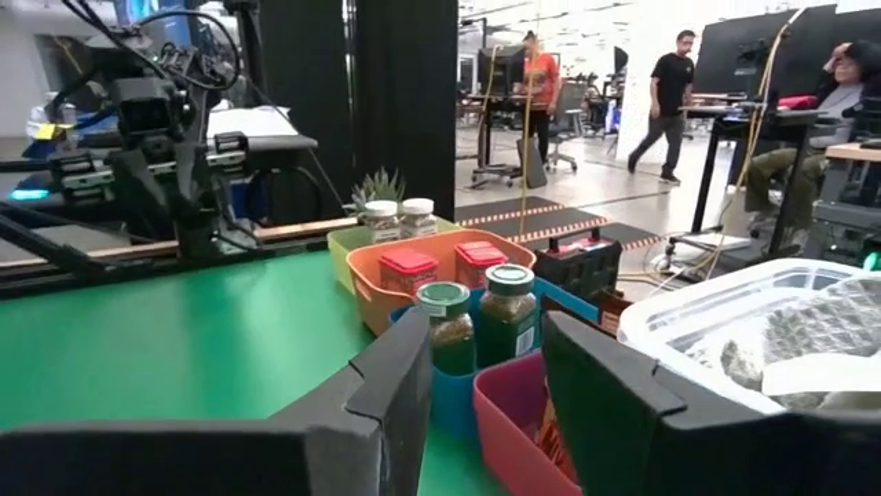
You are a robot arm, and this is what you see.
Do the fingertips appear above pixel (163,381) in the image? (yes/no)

yes

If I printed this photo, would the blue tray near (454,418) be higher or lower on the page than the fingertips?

lower

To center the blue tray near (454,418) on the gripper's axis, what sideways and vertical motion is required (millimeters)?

left by 5, down by 190

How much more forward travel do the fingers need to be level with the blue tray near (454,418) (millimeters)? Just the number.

184

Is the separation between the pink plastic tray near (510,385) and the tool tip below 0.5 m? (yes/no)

yes

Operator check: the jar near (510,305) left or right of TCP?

right

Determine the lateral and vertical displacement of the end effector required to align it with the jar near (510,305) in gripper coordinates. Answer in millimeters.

right by 44, down by 128

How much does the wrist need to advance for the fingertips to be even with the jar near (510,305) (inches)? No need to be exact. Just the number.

10

